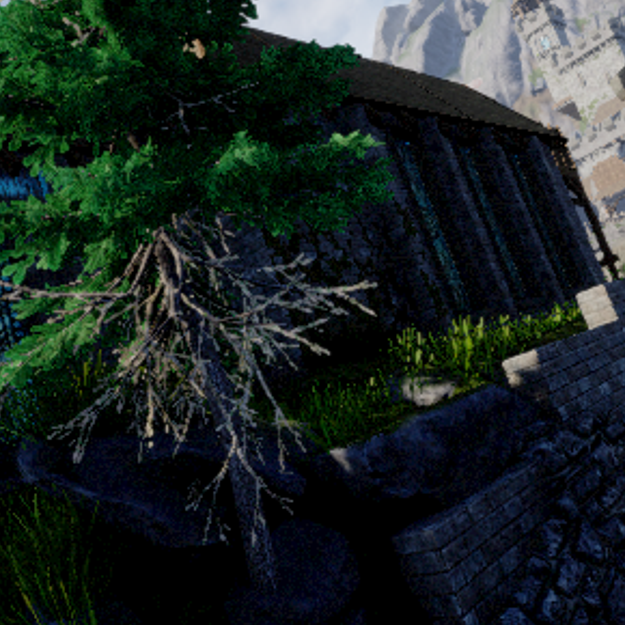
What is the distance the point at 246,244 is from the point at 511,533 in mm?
7673

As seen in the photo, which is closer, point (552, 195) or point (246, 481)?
point (246, 481)

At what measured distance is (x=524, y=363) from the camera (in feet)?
27.6

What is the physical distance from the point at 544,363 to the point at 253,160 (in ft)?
17.6

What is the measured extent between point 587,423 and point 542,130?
17.1 meters

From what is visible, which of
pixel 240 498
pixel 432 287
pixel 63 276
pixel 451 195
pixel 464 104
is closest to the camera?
pixel 240 498

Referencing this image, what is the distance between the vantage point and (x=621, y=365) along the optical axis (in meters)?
9.91

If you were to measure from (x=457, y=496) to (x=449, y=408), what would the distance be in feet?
3.43

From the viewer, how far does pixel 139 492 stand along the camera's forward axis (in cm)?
622

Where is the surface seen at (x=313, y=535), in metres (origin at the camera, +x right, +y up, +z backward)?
(0.05, -1.99, -6.36)

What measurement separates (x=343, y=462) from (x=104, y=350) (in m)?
7.66

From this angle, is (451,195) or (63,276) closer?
(63,276)

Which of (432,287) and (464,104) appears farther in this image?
(464,104)

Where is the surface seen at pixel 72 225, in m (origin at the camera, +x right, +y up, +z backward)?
(-1.77, 0.67, -5.32)

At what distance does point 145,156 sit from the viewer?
613 cm

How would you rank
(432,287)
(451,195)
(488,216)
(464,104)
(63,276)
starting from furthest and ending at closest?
(464,104), (488,216), (451,195), (432,287), (63,276)

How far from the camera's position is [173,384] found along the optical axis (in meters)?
7.23

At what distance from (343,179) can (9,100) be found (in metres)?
3.06

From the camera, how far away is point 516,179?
20.3 m

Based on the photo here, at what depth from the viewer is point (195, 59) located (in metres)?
7.56

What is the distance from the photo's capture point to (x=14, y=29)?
14.8 feet

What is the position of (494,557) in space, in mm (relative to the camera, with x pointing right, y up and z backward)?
(1721, -2255, -6410)

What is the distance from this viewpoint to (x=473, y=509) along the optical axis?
6.44m
